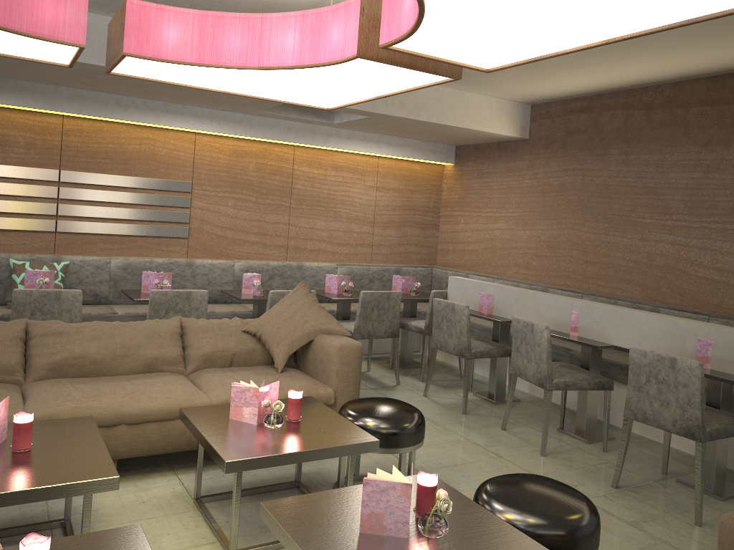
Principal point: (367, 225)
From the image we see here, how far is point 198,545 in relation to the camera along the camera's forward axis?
2479 mm

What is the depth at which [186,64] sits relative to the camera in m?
2.57

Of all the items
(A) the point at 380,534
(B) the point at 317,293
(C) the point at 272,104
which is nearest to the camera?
(A) the point at 380,534

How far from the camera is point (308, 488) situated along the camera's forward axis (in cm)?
306

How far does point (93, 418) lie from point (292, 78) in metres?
1.66

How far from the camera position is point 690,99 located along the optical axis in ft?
15.1

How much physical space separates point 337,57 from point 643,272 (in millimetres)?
3490

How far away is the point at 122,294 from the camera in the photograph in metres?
5.25

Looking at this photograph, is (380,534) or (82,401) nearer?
(380,534)

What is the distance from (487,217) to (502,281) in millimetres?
778

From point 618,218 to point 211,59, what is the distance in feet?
12.1

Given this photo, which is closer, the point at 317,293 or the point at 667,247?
the point at 667,247

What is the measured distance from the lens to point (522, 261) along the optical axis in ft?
19.6

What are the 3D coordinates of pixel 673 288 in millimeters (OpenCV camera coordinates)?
(2242, 467, 4637)

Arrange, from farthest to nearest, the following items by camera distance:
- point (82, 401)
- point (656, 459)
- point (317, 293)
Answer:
point (317, 293)
point (656, 459)
point (82, 401)

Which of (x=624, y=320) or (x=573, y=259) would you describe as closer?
(x=624, y=320)

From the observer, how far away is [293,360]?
387 cm

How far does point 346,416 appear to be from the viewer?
292 centimetres

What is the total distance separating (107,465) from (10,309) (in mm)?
3074

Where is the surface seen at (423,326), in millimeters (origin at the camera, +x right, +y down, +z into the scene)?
(480, 857, 5332)

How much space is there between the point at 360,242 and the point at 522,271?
1.67m

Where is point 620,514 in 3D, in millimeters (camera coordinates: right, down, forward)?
(1208, 1381, 3021)

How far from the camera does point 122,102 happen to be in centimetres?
517
